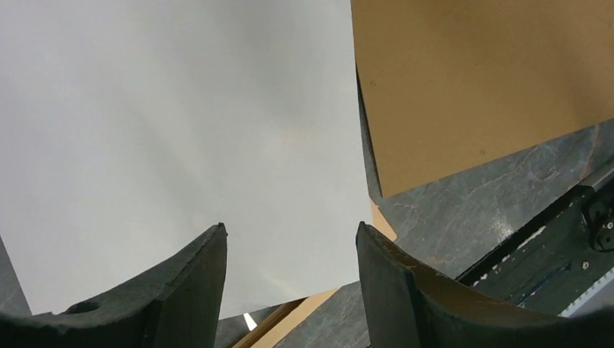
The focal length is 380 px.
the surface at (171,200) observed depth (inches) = 12.6
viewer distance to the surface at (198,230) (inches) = 13.0
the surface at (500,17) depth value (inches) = 15.1
